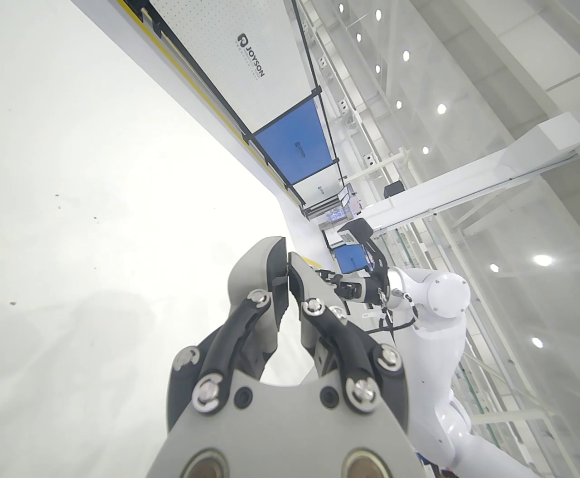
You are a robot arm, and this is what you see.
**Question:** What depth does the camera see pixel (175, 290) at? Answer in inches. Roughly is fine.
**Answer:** 10 inches

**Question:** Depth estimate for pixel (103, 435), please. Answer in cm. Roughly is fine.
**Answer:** 14 centimetres

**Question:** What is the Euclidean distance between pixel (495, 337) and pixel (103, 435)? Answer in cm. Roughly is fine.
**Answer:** 546 centimetres

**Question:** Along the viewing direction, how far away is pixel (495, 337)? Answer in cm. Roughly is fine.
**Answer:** 361 centimetres

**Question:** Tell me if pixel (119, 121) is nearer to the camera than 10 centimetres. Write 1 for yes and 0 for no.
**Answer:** 0

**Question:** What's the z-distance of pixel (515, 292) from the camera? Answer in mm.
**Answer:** 3128 millimetres

